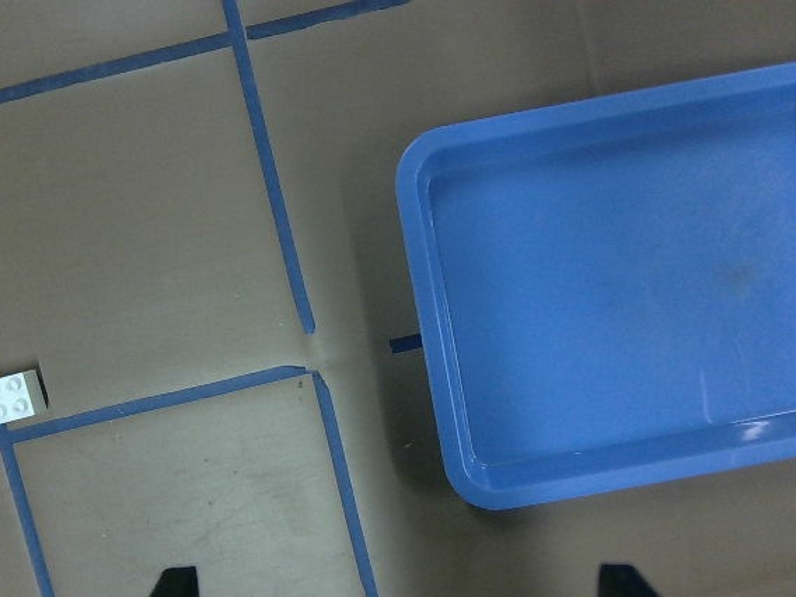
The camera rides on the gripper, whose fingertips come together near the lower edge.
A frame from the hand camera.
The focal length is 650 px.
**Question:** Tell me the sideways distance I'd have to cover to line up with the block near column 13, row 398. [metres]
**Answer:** My estimate is 0.265 metres left.

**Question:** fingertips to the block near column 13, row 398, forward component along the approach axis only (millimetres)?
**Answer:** 324 millimetres forward.

